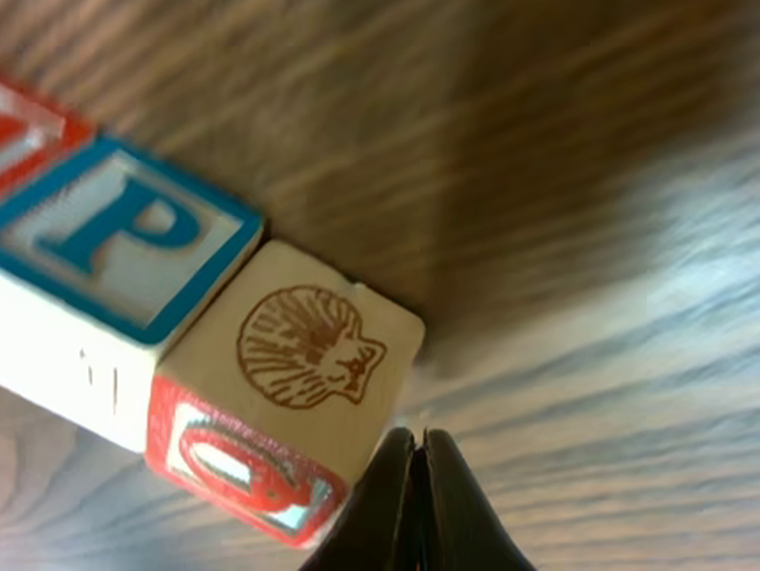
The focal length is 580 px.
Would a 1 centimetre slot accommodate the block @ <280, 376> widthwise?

Nope

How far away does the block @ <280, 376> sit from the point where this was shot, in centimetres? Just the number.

8.1

